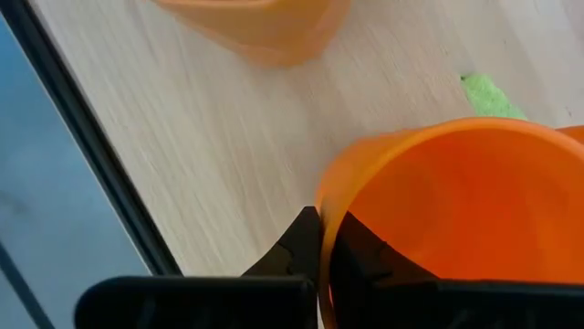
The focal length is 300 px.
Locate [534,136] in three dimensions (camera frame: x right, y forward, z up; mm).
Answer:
(68, 83, 9)

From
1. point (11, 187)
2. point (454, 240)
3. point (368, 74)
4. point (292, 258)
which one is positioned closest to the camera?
point (292, 258)

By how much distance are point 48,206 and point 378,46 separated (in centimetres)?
131.8

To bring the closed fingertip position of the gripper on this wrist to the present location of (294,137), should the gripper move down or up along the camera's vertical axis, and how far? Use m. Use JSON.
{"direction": "up", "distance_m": 0.037}

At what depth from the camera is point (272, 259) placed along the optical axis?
0.214ft

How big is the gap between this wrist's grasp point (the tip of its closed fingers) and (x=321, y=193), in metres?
0.056

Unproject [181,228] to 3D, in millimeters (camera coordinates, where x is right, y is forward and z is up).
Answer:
(-70, 182, -37)

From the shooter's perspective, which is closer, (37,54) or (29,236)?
(37,54)

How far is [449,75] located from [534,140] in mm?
90

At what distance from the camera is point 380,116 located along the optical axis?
167mm

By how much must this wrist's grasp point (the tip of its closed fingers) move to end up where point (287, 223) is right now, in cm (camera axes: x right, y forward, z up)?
(-1.4, 6.7, -1.4)

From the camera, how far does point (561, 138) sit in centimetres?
8.0

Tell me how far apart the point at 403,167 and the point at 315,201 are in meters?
0.054

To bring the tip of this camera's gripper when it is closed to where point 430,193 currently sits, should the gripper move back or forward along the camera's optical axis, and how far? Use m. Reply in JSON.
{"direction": "forward", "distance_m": 0.040}

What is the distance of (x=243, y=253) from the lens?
0.180 m

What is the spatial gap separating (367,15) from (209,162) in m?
0.123

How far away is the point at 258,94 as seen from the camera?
17.2 cm

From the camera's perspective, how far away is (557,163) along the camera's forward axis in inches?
3.52

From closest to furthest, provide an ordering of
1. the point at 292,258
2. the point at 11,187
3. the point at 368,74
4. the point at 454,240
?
1. the point at 292,258
2. the point at 454,240
3. the point at 368,74
4. the point at 11,187

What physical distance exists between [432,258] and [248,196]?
106 mm

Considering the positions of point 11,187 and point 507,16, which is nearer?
point 507,16

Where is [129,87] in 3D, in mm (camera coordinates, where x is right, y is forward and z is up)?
(-101, 178, 49)

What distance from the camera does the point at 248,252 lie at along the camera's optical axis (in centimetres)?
17.9

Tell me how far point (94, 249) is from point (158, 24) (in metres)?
1.165

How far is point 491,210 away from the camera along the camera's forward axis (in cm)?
12.7

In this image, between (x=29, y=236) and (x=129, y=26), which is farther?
(x=29, y=236)

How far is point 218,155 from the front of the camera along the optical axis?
17.7 centimetres
